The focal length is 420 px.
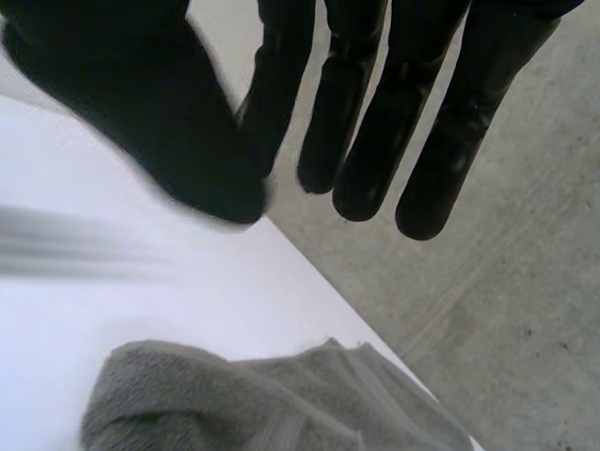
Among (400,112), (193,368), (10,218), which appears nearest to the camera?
(400,112)

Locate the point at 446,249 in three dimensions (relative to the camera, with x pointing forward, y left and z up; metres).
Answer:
(0.604, -0.209, -0.034)

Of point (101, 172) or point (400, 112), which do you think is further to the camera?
point (101, 172)

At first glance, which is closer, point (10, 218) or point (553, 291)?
point (10, 218)

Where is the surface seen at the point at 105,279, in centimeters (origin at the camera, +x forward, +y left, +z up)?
(37.9, 17.8, -4.9)

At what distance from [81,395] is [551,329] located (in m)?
0.514

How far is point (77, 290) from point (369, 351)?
37.4 centimetres

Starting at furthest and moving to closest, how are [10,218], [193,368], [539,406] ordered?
[539,406], [10,218], [193,368]

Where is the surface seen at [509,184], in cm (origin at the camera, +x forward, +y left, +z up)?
(56.5, -28.0, 5.5)

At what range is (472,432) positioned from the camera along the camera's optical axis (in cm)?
55.2

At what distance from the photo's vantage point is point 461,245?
23.33 inches

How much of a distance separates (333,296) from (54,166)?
43.4cm

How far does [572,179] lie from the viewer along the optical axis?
52.3 cm

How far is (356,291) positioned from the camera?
682 mm

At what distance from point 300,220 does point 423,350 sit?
0.999ft

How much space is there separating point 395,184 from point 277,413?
456mm

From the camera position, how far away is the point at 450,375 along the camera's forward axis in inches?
22.81

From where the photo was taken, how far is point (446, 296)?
0.596 metres

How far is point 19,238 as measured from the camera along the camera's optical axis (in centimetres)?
35.9

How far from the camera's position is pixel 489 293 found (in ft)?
1.848

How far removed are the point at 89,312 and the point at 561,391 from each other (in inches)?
20.73

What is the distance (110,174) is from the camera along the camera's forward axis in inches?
21.89

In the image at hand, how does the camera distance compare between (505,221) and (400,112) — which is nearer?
(400,112)
